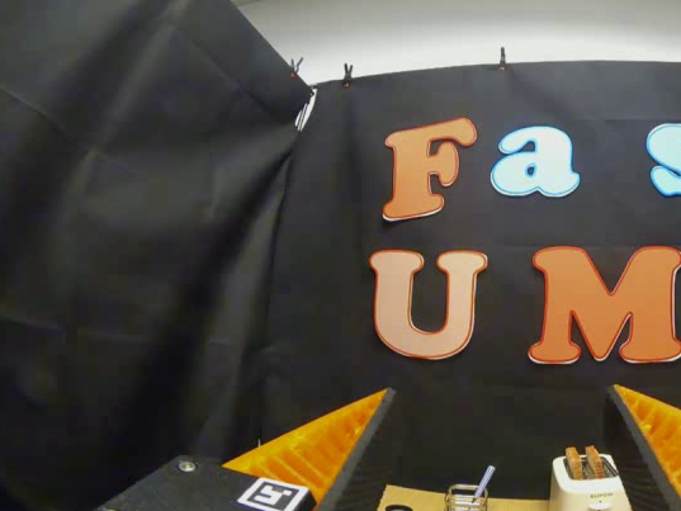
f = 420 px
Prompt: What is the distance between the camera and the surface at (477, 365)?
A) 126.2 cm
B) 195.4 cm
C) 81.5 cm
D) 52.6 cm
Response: C)

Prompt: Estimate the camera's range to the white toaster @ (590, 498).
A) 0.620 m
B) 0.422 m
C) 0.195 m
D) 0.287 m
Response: B)

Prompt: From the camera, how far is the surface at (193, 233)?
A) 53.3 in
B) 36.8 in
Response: B)

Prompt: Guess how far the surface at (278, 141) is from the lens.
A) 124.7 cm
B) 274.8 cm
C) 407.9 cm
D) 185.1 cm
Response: A)

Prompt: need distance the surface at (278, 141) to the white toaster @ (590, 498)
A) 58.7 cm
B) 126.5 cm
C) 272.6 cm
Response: B)

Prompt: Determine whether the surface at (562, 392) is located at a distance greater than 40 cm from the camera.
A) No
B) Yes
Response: B)

